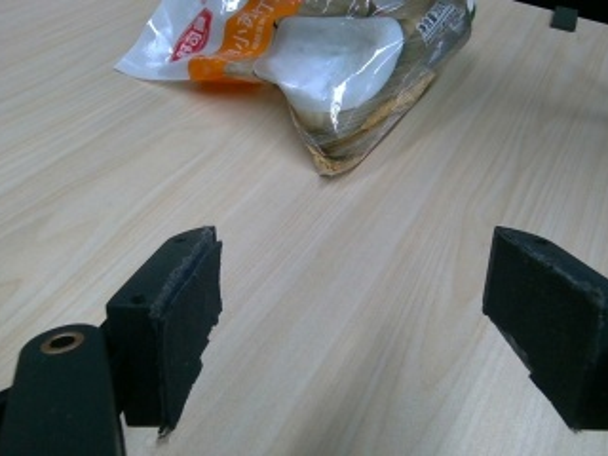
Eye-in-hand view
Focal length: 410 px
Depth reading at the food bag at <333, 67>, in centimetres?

23 cm from the camera.

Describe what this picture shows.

Two black gripper jaws are seen over a pale wood-grain surface, with a shiny plastic food package with orange and red printing lying near the top.

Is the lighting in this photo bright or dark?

Fairly bright

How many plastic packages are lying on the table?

There is one plastic package on the table.

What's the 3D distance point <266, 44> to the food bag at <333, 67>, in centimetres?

Close to 6 cm.

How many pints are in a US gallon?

There are eight pints in a US gallon.

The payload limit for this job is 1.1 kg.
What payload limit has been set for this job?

1.1 kg

